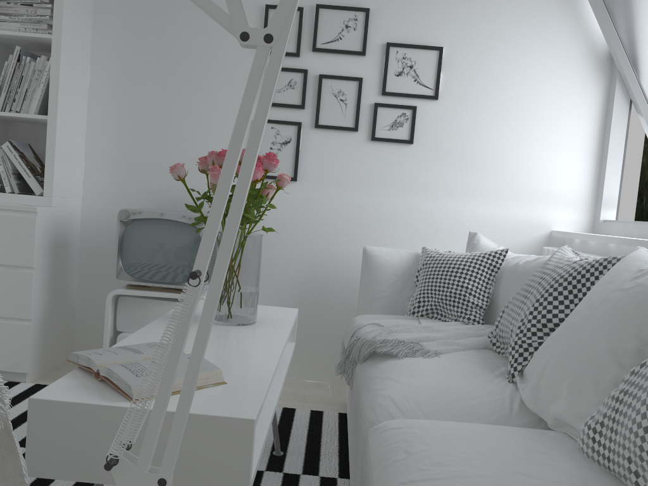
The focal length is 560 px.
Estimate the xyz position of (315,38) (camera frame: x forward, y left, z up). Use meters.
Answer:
(2.88, 0.04, 1.05)

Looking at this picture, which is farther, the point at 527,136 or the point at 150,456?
the point at 527,136

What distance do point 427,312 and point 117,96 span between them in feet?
6.34

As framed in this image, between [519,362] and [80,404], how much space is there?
4.12 feet

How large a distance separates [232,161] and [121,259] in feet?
7.82

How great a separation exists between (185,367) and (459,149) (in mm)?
2074

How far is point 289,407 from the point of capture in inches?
102

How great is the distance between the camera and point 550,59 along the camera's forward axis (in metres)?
2.87

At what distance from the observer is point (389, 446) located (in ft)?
4.21

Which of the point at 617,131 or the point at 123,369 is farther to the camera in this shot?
the point at 617,131

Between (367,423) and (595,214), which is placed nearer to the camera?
(367,423)

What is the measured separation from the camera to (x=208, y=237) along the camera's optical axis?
0.41 meters

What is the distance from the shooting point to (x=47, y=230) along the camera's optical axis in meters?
2.65

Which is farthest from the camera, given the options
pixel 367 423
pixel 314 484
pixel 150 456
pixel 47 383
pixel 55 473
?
pixel 47 383

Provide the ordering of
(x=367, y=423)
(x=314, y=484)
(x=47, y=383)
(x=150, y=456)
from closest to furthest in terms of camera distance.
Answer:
(x=150, y=456)
(x=367, y=423)
(x=314, y=484)
(x=47, y=383)

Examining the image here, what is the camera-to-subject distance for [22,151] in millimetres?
2721

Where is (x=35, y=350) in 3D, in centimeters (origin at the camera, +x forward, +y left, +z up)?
(264, 136, -50)

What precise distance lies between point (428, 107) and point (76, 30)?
179 cm

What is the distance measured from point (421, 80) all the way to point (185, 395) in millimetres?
2714

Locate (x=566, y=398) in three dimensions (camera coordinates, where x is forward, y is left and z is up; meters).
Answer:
(1.34, -0.58, -0.37)

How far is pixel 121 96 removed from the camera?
9.65ft

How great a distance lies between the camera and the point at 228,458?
1103 millimetres

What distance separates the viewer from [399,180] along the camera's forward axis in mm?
2930
